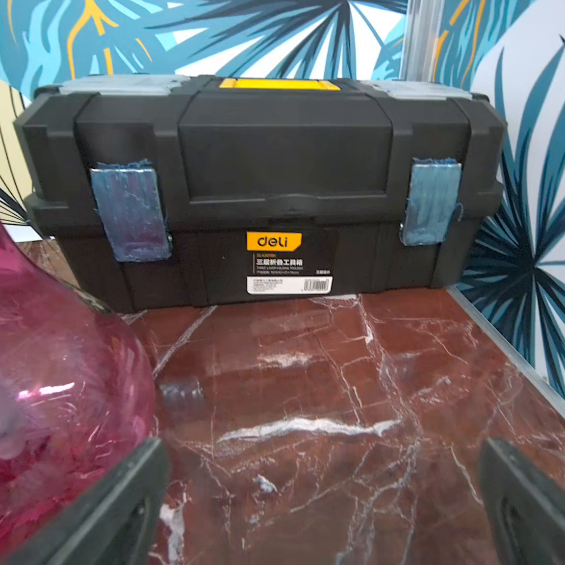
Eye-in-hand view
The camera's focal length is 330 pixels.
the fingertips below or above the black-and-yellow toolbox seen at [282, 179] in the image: below
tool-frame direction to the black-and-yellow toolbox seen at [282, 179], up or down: up
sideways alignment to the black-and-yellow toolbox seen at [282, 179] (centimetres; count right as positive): -3.5
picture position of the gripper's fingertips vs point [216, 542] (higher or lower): higher
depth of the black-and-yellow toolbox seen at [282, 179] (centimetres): 27.6
